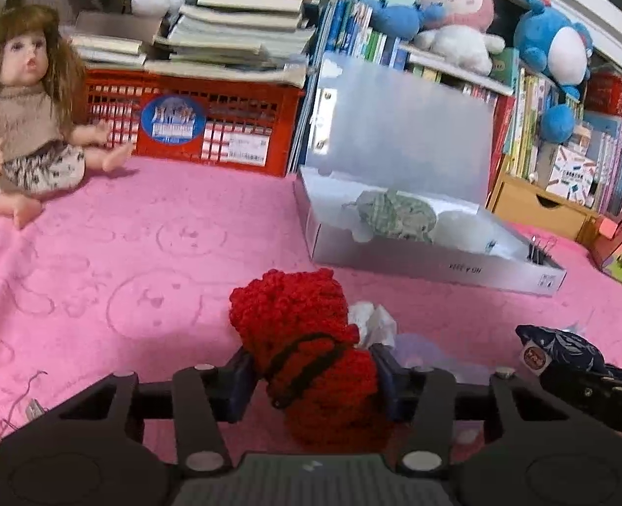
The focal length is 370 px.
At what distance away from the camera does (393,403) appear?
0.102m

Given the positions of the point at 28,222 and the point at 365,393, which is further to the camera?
the point at 28,222

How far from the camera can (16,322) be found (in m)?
0.163

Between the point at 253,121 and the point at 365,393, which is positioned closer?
the point at 365,393

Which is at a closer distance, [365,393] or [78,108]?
[365,393]

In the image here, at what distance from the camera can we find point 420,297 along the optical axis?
29.9 cm

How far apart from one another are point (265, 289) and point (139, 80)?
1.650 feet

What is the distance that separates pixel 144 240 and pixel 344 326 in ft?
0.707

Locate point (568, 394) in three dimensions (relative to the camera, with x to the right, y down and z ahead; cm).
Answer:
(13.1, 7.1, 14.3)

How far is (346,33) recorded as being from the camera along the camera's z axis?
486mm

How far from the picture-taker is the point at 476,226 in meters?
0.420

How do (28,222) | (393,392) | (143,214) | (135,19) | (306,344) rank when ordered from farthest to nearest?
1. (135,19)
2. (143,214)
3. (28,222)
4. (306,344)
5. (393,392)

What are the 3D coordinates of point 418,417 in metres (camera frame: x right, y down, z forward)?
(0.024, 0.037, 0.075)

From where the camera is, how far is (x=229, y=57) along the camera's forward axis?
1.490 ft

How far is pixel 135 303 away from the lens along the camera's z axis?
0.213 metres

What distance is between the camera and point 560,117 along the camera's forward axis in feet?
1.793

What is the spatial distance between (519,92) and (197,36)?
0.584 meters

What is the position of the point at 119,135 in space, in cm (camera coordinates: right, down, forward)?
(-30.9, -19.2, 51.9)

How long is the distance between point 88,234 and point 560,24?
2.810ft

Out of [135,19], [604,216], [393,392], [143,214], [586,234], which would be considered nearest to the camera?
[393,392]

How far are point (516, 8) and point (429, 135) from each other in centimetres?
49.0

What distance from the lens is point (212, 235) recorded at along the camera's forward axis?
0.322 m

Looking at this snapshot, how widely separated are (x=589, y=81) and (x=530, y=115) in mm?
275
